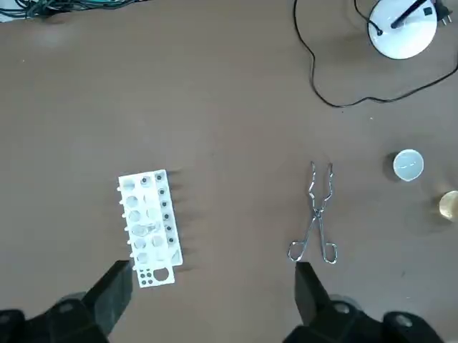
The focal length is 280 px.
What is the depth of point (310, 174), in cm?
61.8
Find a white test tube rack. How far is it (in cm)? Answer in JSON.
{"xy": [148, 219], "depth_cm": 53.8}
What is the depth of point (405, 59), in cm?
59.8
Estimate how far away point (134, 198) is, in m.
0.531
